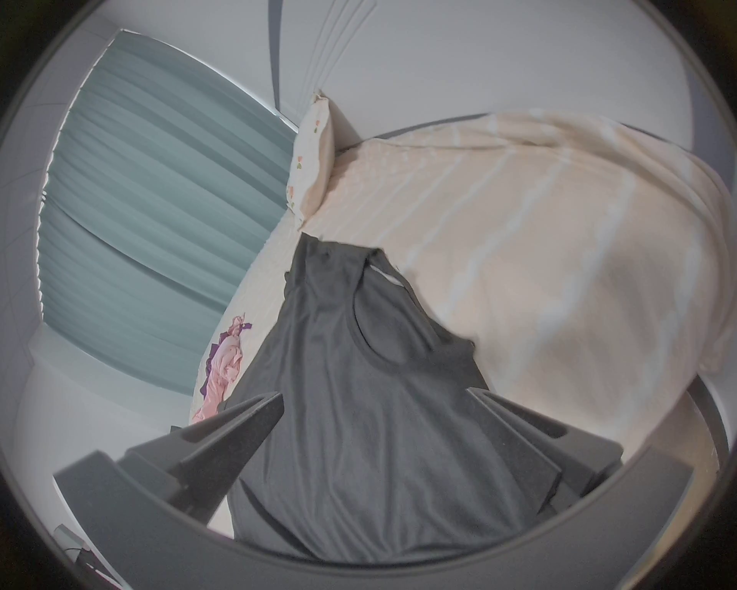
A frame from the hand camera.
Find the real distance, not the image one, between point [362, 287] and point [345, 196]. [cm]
34.9 centimetres

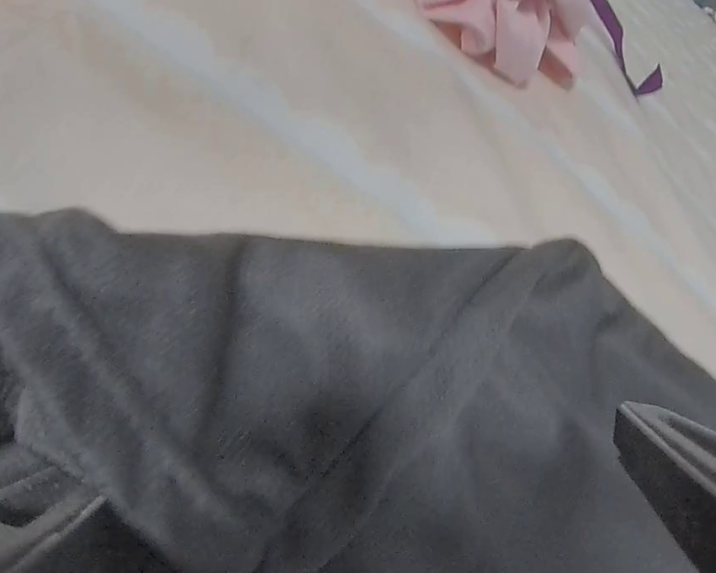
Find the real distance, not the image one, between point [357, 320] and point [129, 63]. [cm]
9.3 centimetres

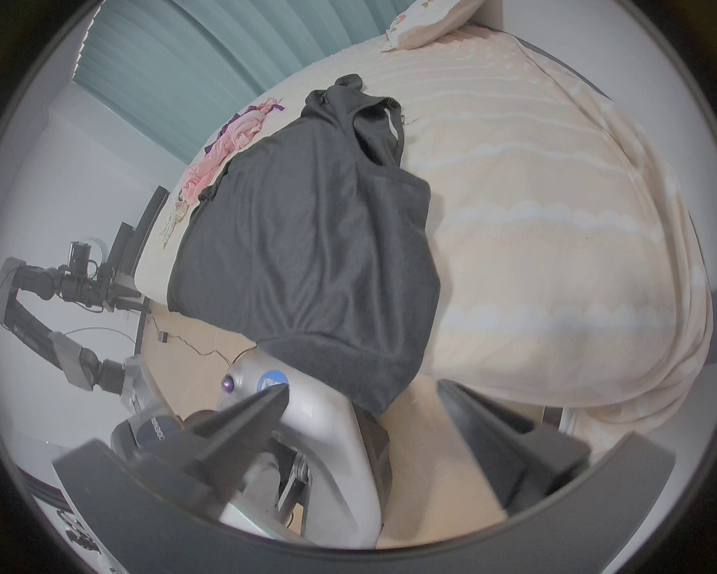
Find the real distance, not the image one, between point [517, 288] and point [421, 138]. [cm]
18.2 centimetres

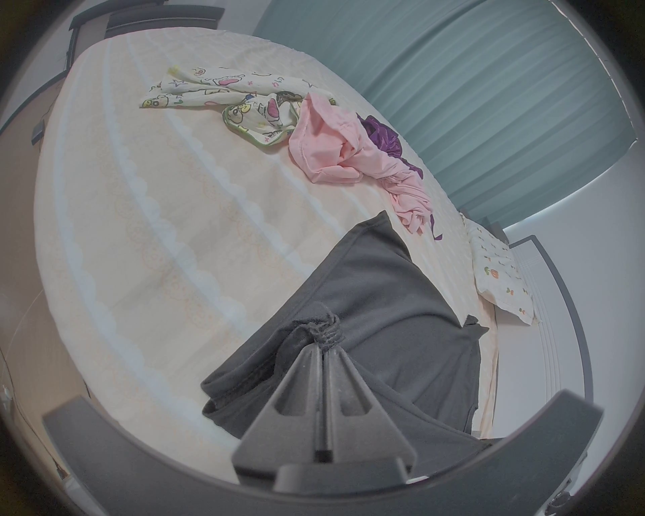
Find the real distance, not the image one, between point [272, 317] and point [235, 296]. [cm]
3.4 centimetres

